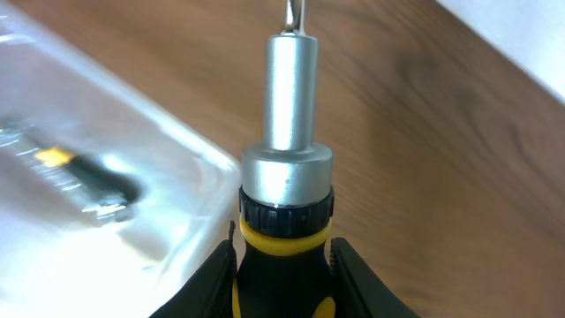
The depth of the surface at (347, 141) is 342 millimeters.
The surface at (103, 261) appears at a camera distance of 308 millimeters.
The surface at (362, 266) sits 75 millimeters from the camera.
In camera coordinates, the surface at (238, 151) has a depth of 326 millimeters.
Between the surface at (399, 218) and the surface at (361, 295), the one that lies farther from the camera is the surface at (399, 218).
